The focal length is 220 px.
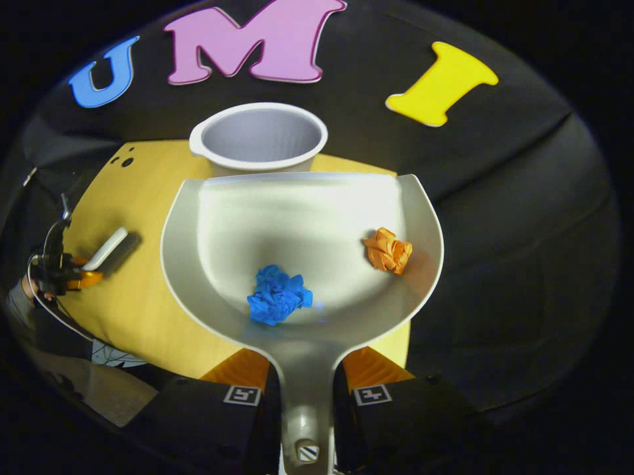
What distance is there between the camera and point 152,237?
0.40 meters

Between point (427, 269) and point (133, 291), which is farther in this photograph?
point (133, 291)

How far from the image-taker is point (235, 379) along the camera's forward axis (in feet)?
0.25

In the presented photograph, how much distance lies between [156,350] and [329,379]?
0.46 meters

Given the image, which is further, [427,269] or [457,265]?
[457,265]

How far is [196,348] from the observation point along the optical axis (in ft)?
1.07

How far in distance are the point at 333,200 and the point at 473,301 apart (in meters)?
0.68

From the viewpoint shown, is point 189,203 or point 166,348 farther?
point 166,348

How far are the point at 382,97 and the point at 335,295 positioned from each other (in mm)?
435

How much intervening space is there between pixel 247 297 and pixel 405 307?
0.377 ft

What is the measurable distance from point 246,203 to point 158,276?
37.4 centimetres

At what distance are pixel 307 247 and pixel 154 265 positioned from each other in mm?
422

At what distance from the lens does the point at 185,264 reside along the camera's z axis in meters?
0.14

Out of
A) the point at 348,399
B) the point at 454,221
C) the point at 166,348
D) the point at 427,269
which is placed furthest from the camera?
the point at 454,221

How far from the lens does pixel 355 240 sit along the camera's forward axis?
0.566ft

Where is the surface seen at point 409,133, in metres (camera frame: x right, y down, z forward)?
(0.228, -0.286, 0.419)

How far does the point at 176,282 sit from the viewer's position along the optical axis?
0.382 ft

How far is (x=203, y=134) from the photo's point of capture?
28.4cm

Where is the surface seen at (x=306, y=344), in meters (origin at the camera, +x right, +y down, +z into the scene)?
(-0.006, 0.078, 0.120)

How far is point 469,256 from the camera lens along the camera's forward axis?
57.0 cm

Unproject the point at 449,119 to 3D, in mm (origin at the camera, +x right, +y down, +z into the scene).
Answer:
(304, -303, 336)

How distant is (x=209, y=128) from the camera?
0.979ft

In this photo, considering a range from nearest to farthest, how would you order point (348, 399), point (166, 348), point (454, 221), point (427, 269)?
point (348, 399)
point (427, 269)
point (166, 348)
point (454, 221)
